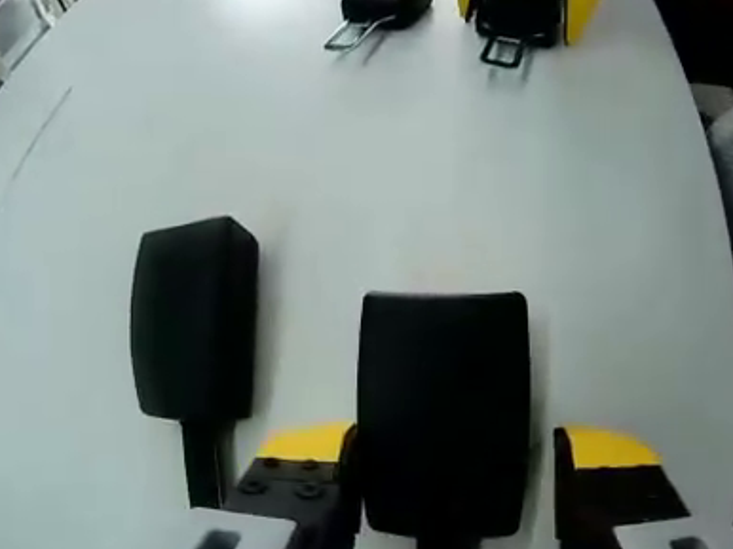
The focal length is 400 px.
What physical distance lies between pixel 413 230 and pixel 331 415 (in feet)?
0.26

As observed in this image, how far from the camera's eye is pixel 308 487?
0.257ft

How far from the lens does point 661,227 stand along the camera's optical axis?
134 millimetres

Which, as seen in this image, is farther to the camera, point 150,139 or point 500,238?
point 150,139

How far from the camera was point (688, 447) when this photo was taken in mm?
100

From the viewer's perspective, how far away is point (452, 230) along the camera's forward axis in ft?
0.51

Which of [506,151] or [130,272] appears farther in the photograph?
[130,272]

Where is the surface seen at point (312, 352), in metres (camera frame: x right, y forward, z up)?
(-0.021, 0.149, -0.029)

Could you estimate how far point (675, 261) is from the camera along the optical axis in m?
0.13

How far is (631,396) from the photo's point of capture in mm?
114

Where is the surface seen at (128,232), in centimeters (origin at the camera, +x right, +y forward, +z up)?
(-13.6, 19.7, 1.9)

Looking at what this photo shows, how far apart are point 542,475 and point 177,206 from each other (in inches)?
8.00

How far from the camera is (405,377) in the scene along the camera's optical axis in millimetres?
110

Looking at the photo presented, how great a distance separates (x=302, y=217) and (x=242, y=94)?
0.11 metres

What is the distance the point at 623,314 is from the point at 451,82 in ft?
0.47

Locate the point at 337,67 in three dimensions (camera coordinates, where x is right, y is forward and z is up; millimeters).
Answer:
(-22, 212, 118)

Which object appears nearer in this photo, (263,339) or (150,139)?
(263,339)

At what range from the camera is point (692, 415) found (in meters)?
0.10

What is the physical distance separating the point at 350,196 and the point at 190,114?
0.14 metres

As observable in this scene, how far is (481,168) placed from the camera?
0.16 meters

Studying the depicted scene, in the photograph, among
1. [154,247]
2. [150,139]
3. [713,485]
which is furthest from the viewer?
[150,139]

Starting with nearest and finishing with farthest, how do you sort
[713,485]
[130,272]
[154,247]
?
1. [713,485]
2. [154,247]
3. [130,272]

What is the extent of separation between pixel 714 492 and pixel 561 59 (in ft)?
0.75
